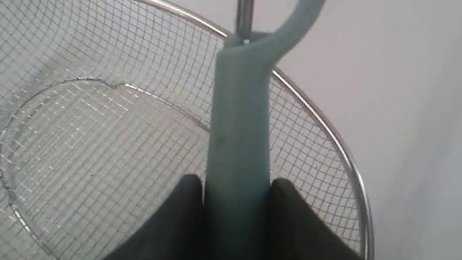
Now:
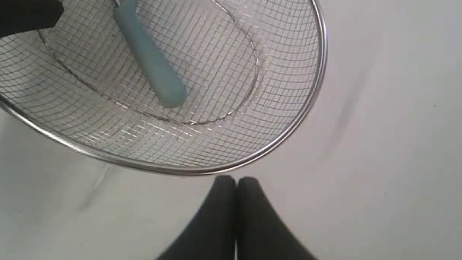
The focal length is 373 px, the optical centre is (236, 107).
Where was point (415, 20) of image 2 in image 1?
out of view
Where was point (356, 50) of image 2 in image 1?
[407, 222]
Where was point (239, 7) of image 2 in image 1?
hidden
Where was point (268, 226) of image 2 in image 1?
on the gripper
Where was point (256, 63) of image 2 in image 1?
hidden
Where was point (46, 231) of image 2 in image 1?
out of view
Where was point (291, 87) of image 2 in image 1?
out of view
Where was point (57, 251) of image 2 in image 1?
out of view
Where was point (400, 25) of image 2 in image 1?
out of view
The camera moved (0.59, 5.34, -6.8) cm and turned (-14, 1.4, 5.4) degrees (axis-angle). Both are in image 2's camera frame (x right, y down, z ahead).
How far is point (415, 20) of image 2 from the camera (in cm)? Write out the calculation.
Match in image 1: out of view, so can't triangulate
Depth ≈ 34.1 cm
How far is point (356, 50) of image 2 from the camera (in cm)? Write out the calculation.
Match in image 1: (407, 222)
Lens distortion: small
Corrected for the turn = (407, 222) rotated by (14, -1.4, -5.4) degrees = (395, 112)
Disparity in y = 112 − 50 = 62 px
Pixels from centre = 112 − 107 = 5 px
Depth = (focal length × move down − pixels from centre × move ahead) ÷ disparity = (373 × 5.34 − 5 × (-6.8)) ÷ 62 = (1991.82 − (-34)) ÷ 62 = 2025.82 ÷ 62 = 32.7 cm
